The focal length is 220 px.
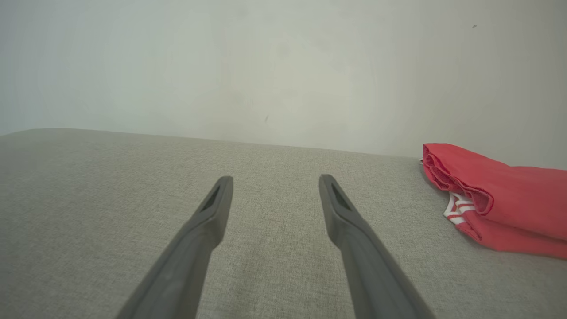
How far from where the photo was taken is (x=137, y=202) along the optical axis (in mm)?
205

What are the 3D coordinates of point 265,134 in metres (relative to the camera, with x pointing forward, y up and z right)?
(0.529, 0.101, -0.047)

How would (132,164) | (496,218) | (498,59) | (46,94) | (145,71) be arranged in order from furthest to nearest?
1. (46,94)
2. (145,71)
3. (498,59)
4. (132,164)
5. (496,218)

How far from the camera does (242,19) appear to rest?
16.69 inches

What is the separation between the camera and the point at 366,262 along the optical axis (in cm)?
6.6

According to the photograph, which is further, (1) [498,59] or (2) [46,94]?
(2) [46,94]

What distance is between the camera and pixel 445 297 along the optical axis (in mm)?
142

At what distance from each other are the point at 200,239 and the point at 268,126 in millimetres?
467

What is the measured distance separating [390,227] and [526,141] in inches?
19.13

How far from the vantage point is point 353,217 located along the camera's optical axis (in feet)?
0.270

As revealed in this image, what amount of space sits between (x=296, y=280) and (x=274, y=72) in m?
0.428

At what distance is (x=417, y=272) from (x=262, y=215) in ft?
0.426

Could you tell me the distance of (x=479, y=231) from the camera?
0.178 meters

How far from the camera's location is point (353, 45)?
1.351 feet

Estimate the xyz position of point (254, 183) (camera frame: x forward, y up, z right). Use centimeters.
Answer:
(24.4, -0.9, -3.5)

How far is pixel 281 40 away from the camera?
430mm

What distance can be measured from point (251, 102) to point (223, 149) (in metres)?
0.221

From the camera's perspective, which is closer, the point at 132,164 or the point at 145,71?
the point at 132,164

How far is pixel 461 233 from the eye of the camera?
19.2 cm

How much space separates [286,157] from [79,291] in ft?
0.811

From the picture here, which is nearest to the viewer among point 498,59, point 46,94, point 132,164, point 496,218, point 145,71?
point 496,218

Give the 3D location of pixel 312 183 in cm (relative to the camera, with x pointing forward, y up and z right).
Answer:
(25.1, -1.0, 3.1)

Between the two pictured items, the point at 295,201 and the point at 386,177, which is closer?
the point at 295,201
